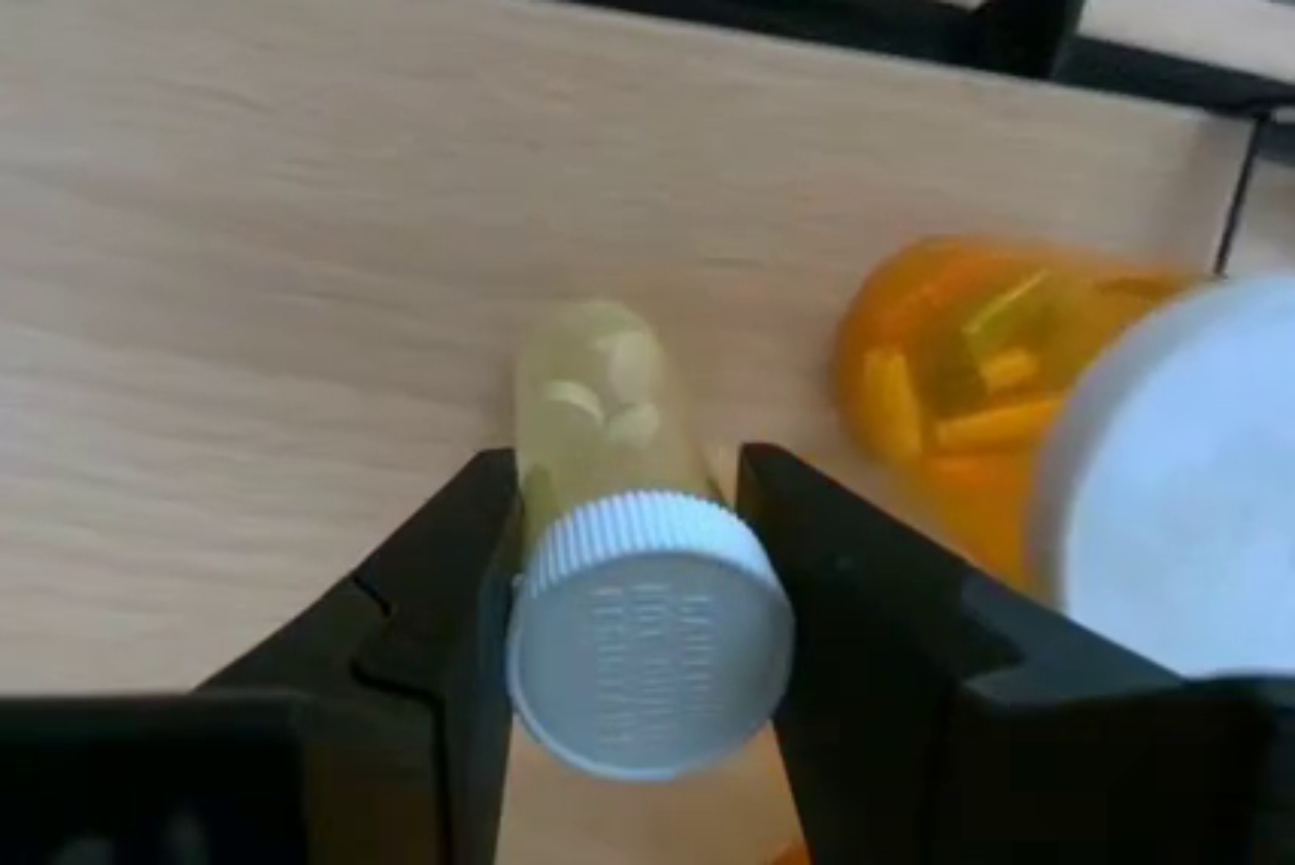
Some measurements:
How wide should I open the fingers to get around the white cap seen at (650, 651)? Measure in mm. 22 millimetres
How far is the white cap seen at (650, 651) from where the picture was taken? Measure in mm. 78 millimetres
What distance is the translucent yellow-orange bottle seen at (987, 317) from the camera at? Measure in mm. 134 millimetres
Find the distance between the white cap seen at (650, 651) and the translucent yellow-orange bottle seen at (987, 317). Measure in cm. 8.1 centimetres
